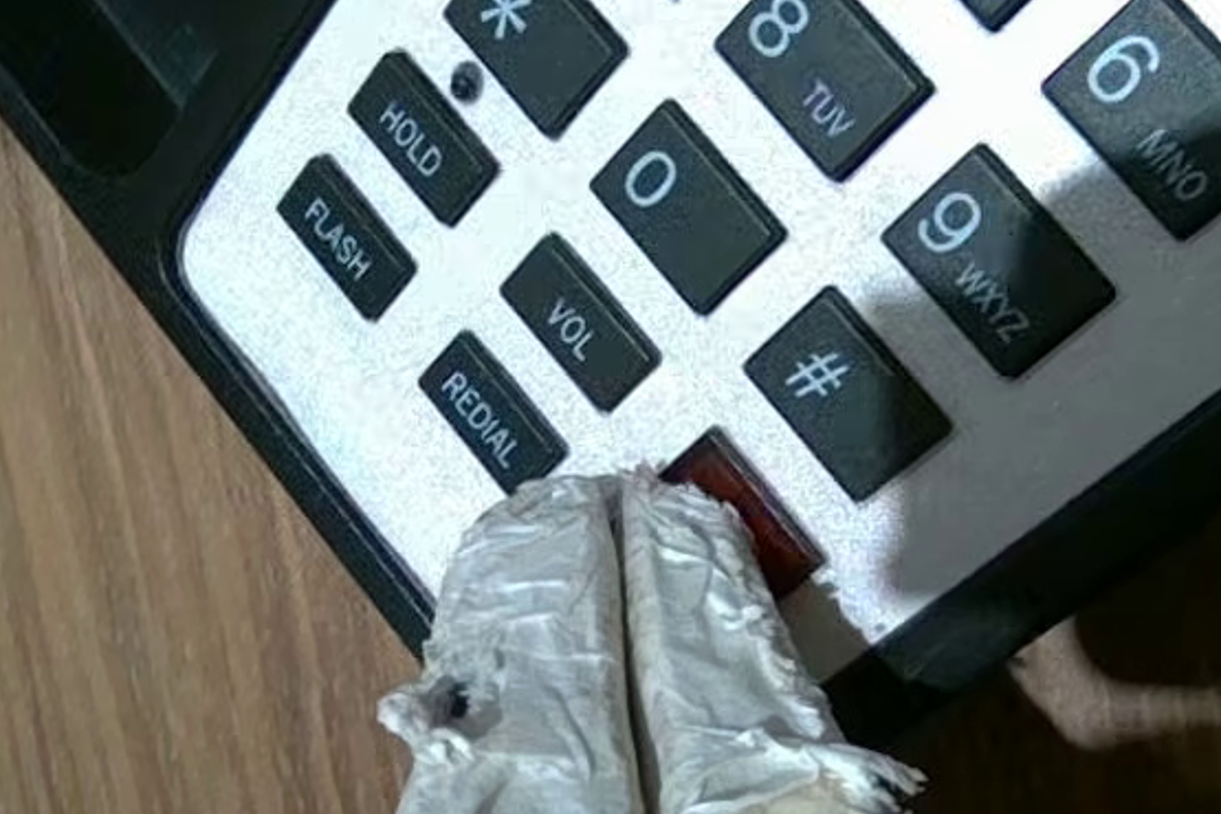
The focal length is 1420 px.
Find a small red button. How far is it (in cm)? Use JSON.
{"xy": [711, 465], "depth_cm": 11.4}
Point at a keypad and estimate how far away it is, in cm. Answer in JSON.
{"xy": [808, 51], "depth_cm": 10.1}
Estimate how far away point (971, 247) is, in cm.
10.0
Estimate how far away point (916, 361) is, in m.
0.10
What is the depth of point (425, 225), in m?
0.12
